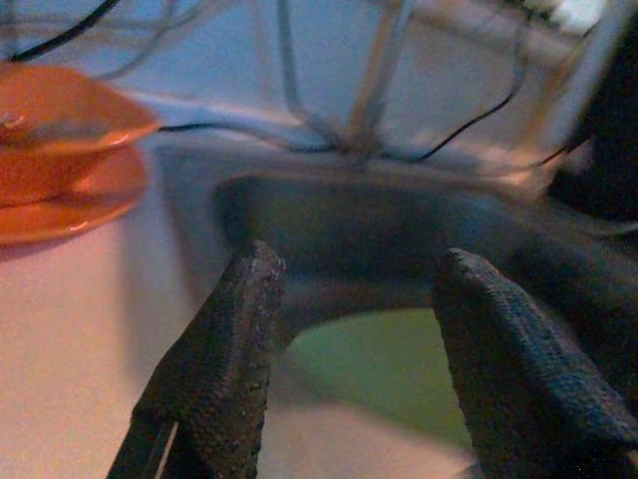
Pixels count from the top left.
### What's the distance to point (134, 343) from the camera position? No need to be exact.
0.18 meters

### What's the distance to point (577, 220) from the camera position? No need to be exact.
0.60 meters

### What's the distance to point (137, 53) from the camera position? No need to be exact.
0.43 meters

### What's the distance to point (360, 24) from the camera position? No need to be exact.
0.50 meters

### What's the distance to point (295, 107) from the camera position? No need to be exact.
0.53 meters

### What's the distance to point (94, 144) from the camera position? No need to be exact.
0.23 meters

